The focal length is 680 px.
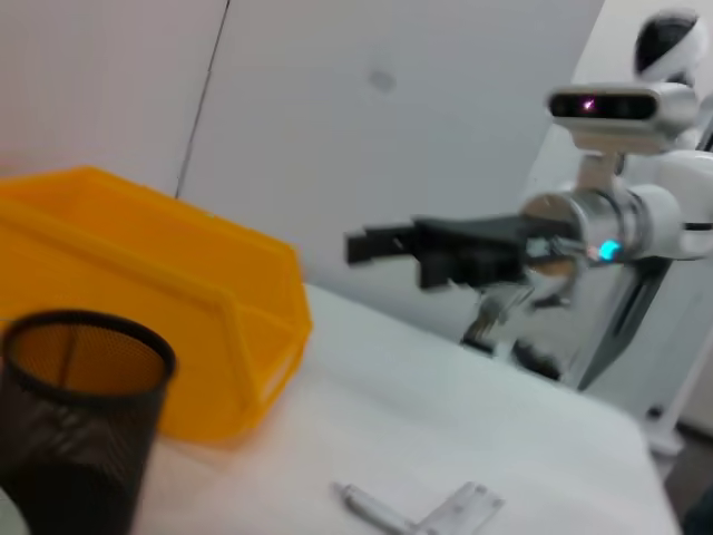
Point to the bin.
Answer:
(166, 301)

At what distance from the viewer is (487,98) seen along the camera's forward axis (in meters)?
0.776

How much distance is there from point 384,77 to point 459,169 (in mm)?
138

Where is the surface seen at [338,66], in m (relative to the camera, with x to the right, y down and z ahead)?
(-0.013, -0.236, 0.788)

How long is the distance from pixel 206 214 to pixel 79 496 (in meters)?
0.262

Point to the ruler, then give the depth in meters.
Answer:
[458,509], 0.491 meters

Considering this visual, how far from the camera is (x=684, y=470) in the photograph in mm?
2435

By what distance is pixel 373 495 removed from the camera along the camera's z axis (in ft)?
1.558

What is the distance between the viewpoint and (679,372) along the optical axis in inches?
77.25

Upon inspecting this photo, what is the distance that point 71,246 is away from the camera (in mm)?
421

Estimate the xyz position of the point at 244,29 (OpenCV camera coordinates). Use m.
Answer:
(-0.121, -0.279, 0.790)

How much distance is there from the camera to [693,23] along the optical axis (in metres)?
1.900

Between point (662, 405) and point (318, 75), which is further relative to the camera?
point (662, 405)

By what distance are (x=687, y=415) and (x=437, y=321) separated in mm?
2221

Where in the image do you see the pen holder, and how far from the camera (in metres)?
(79, 412), 0.304 metres

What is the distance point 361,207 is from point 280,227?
0.348ft

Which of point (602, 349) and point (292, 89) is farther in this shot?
point (602, 349)

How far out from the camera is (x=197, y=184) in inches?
33.34

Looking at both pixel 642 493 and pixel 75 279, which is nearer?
pixel 75 279

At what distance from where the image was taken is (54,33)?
1.704 ft
